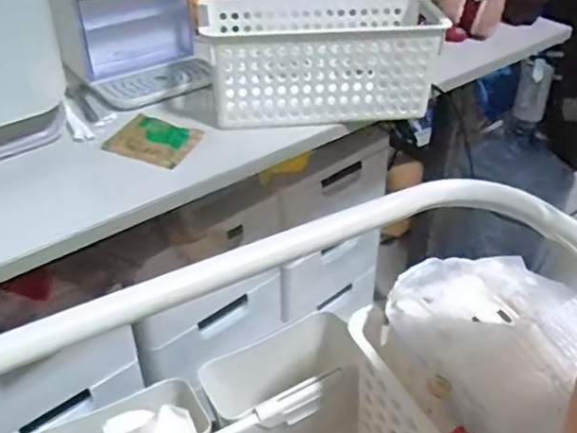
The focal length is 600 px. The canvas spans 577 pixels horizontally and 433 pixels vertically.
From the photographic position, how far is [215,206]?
93.8 cm

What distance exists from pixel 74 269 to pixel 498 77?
0.914 m

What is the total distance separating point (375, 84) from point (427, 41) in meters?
0.074

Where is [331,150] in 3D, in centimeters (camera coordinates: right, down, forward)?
(7.7, -11.6, 106.0)

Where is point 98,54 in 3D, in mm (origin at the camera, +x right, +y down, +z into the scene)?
(-235, -200, 745)

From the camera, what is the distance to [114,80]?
0.768 metres

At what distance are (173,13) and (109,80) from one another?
0.405ft

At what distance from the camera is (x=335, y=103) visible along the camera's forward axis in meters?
0.693

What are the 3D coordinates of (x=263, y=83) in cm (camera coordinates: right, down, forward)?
(-2.7, -14.7, 66.6)

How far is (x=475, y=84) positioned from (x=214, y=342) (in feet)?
2.540

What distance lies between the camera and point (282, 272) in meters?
1.115

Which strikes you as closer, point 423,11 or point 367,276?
point 423,11

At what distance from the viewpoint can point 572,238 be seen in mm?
357

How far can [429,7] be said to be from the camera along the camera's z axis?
701 millimetres

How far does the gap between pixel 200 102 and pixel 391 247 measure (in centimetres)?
95.0

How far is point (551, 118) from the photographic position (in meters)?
1.219

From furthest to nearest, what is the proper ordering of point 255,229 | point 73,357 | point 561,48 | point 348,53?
1. point 561,48
2. point 255,229
3. point 73,357
4. point 348,53

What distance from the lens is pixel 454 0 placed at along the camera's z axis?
902 millimetres

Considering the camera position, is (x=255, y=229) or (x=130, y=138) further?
(x=255, y=229)

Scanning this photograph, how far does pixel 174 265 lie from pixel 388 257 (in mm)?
824

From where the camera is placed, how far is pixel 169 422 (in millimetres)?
294

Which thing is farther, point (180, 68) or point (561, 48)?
point (561, 48)

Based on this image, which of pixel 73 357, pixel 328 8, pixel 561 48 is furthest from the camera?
pixel 561 48
